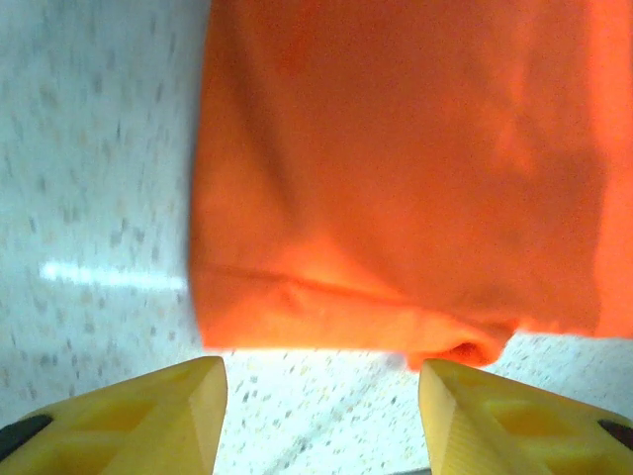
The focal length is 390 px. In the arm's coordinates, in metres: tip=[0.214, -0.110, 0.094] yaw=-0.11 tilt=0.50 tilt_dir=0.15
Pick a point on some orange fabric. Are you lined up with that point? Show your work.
Orange fabric: at (413, 170)
Going straight down, the gripper lands at: (240, 272)
Error right in the picture ~ 0.090 m
Error up in the picture ~ 0.031 m
Picture right, in the arm's axes = (cos(yaw), sin(yaw)) = (cos(-0.11), sin(-0.11)) = (0.994, -0.110)
Picture up, in the arm's axes = (-sin(yaw), cos(yaw)) = (0.110, 0.994)
Move = error right * picture right + error up * picture up = 0.090 * (0.994, -0.110) + 0.031 * (0.110, 0.994) = (0.093, 0.021) m
Target = tip + move = (0.214, -0.110) + (0.093, 0.021) = (0.307, -0.089) m
Length of the move = sqrt(0.093**2 + 0.021**2) = 0.095 m
Lined up (within 0.02 m)? 0.095 >= 0.02, so no
